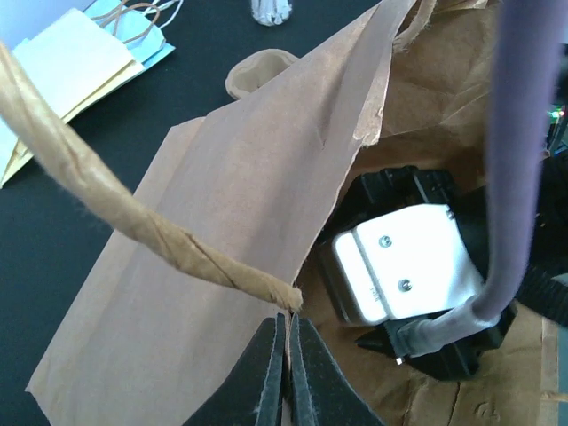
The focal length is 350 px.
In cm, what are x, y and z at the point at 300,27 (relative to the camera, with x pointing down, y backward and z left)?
(-31.8, -58.3, -2.6)

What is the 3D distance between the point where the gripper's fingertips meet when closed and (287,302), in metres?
0.009

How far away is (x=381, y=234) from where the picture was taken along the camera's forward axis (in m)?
0.151

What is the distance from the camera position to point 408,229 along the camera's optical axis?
15.8cm

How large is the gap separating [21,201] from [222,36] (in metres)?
0.400

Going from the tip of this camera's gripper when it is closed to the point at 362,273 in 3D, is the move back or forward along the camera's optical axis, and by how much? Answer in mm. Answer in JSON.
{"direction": "forward", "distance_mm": 50}

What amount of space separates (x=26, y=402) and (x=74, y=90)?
39.9 cm

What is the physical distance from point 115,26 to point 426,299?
61.5 cm

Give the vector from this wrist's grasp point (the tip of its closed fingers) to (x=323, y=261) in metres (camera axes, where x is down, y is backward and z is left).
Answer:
(-0.012, -0.064, -0.017)

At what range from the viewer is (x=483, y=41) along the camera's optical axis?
16.5cm

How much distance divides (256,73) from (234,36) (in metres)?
0.153

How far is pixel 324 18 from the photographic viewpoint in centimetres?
58.9

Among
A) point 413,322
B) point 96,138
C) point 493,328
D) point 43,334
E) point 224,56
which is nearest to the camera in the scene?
point 413,322

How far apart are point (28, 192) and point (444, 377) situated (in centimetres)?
53.5

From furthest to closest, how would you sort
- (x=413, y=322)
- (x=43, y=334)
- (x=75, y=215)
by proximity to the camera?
(x=75, y=215)
(x=43, y=334)
(x=413, y=322)

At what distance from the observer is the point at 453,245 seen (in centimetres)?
16.4

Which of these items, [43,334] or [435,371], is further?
[43,334]

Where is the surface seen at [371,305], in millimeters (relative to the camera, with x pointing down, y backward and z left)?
(37, -143, -36)

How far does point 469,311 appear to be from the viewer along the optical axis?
0.114 m

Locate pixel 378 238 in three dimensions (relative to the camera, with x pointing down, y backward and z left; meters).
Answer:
(0.010, -0.150, -0.040)

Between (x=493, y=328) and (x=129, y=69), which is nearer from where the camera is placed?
(x=493, y=328)

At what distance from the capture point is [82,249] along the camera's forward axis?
1.379ft

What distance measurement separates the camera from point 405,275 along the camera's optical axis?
149 millimetres

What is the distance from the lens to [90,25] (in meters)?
0.546

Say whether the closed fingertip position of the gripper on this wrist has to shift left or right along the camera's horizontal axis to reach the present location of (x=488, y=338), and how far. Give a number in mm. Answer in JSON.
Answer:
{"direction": "right", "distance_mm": 96}

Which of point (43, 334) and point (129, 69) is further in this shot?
point (129, 69)

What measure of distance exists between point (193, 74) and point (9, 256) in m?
0.362
